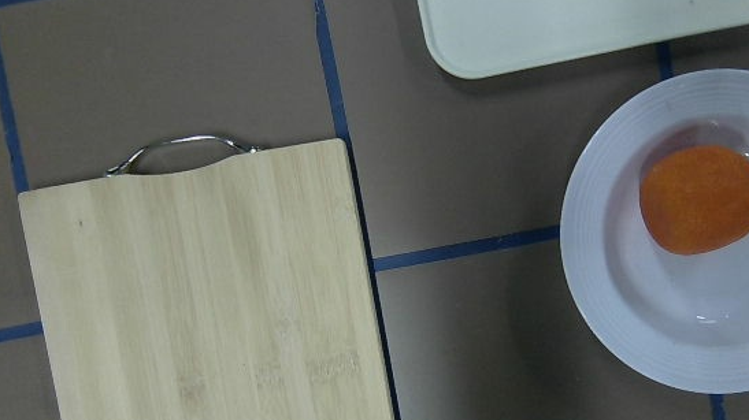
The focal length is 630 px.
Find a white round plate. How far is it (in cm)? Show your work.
Pixel: (733, 319)
Opposite edges: (716, 70), (716, 391)
Apparent span = 391 - 70 = 321 px
Physical span: about 22.2 cm
Distance = focal length * physical span / apparent span = 630 * 22.2 / 321 = 43.6 cm
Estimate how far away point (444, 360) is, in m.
0.48
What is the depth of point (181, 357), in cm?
46.7
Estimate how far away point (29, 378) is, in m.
0.48
